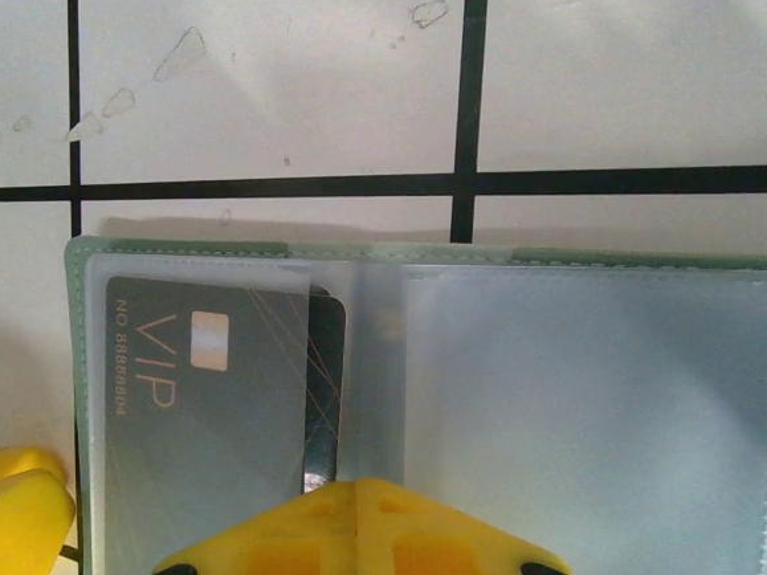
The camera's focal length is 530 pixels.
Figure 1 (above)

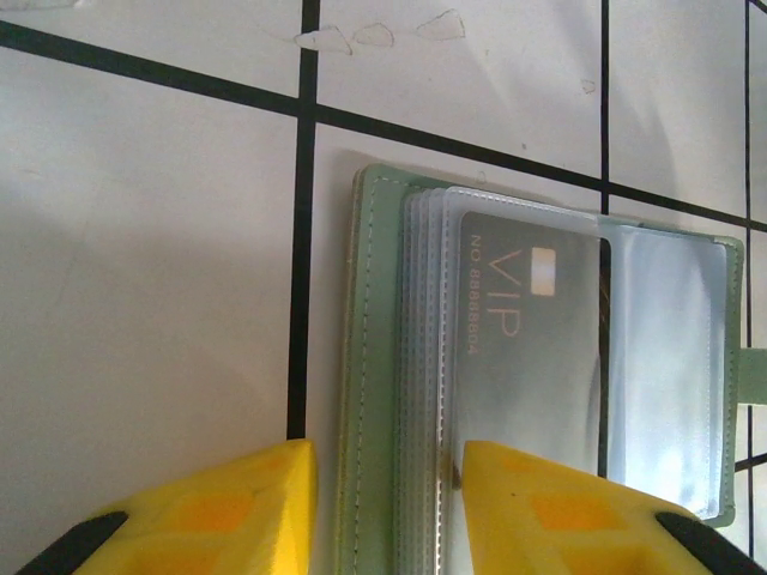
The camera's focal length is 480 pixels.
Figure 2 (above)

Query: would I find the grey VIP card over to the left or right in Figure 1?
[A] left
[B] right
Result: [A]
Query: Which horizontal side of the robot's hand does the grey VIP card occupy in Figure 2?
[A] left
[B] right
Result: [B]
